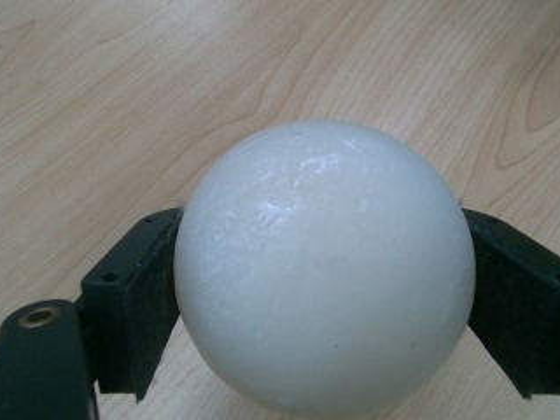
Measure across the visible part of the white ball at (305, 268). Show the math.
Physical span ≈ 6.0 cm
Endpoints: (175, 268), (473, 268)
Span in the image = 473 - 175 = 298 px
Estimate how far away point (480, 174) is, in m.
0.18
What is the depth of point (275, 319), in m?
0.07
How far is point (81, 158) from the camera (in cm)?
20.2
